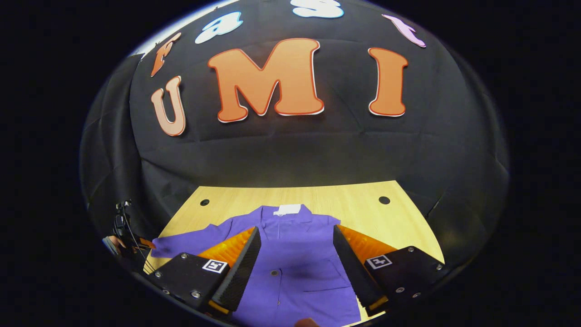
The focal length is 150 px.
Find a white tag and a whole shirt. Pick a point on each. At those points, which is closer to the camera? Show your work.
White tag: pixel (287, 209), depth ≈ 53.4 cm
Whole shirt: pixel (295, 254), depth ≈ 34.5 cm
Comparison: 34.5 < 53.4
Closer to the camera: whole shirt
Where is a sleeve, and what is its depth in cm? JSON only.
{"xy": [195, 240], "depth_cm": 37.3}
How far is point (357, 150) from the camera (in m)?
0.52
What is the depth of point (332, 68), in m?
0.32
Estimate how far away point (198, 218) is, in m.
0.50
